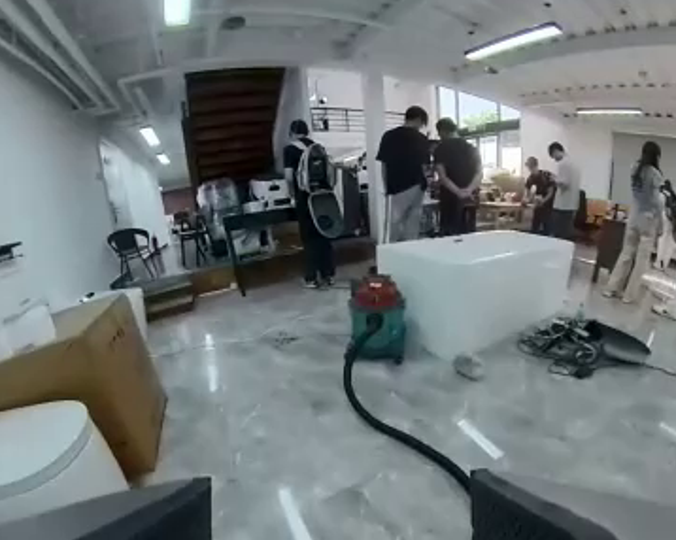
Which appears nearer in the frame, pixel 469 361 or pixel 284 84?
pixel 469 361

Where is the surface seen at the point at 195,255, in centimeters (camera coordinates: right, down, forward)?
(-203.4, -26.3, 394.7)

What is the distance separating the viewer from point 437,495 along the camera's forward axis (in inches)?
28.64

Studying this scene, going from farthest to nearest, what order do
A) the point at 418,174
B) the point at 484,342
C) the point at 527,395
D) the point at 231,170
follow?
the point at 231,170 → the point at 418,174 → the point at 484,342 → the point at 527,395

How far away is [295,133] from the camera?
2.84 m

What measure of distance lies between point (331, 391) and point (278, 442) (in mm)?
395

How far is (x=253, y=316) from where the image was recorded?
2430 mm

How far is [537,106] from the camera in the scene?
4.99 metres

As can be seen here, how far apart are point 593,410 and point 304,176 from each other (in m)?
2.69

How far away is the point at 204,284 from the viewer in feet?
10.66

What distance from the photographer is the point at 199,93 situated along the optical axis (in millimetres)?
3477

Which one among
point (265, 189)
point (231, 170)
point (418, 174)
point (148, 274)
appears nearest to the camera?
point (418, 174)

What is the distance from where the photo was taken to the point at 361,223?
4.45 meters

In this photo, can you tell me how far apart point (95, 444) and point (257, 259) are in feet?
9.11

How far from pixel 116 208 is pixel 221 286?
229.2 centimetres

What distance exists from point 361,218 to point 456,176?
6.297 feet

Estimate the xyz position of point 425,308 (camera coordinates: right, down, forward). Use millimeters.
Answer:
(511, 214, 1617)

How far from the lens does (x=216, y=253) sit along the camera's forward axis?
398.1 centimetres

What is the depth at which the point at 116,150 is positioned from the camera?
4.08 metres

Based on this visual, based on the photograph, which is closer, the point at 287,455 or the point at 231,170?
the point at 287,455

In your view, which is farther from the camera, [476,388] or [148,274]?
[148,274]

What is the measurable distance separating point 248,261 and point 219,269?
371 mm

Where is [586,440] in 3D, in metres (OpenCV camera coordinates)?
(1.054, 0.648, 0.819)
